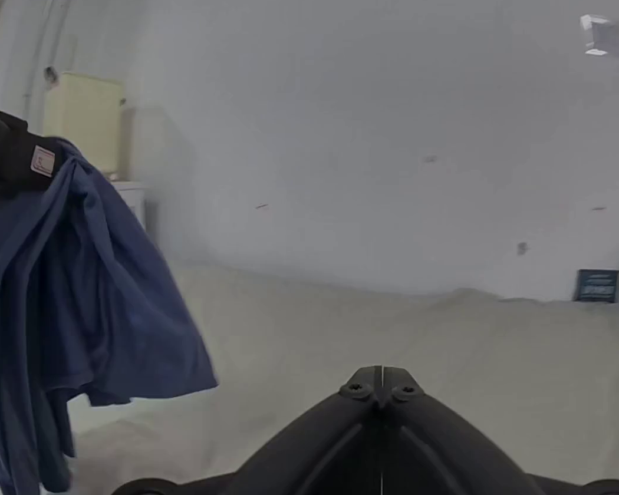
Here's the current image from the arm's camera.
<question>depth check: the point at (191, 439) vs the point at (283, 122), which is farther</question>
<answer>The point at (283, 122)</answer>
<question>How far away does the point at (250, 81) sit from the point where this was shot?</question>
<answer>1284 millimeters</answer>
<question>Tell me the distance from the viewpoint to the point at (511, 335).</question>
<answer>697 millimeters</answer>
<question>Is the distance from the camera to the point at (334, 5) greater than the distance to the point at (575, 228)? True or false?</question>
<answer>True</answer>
<question>Where along the depth axis is the point at (346, 14), counting from the camera?</question>
<answer>1072 millimeters</answer>
